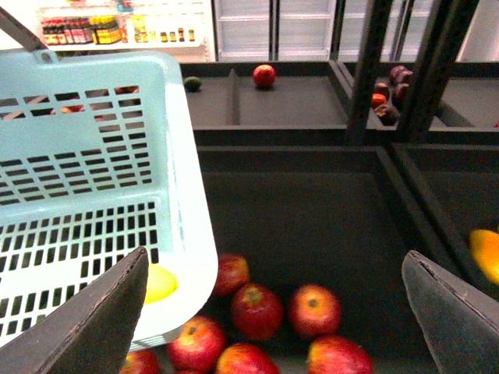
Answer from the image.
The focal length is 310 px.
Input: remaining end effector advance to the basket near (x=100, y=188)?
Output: 0.298 m
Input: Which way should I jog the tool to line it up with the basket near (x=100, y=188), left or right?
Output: Left
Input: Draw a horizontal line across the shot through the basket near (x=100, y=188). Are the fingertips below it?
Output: Yes
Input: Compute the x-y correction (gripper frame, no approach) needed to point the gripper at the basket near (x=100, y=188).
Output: 0.216 m left / 0.143 m down
